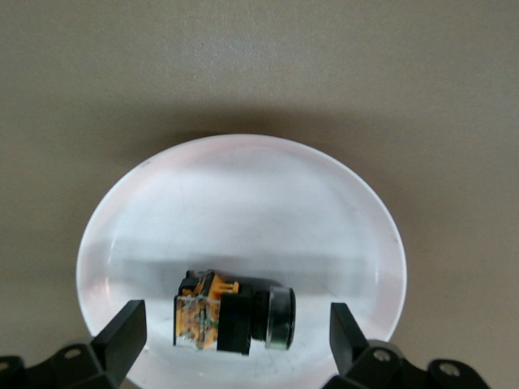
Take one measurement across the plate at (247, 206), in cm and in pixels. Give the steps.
Physical span ≈ 17.6 cm
Edge pixels: (78, 261), (405, 261)
Span in pixels = 405 − 78 = 327 px
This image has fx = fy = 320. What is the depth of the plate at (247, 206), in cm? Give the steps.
Distance from the camera = focal length × physical span / span in pixels = 320 × 17.6 / 327 = 17.2 cm
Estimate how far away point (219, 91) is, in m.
0.16
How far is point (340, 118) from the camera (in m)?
0.17
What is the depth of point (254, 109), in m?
0.16
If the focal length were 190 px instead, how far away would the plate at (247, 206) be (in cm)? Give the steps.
Distance from the camera = focal length × physical span / span in pixels = 190 × 17.6 / 327 = 10.2 cm
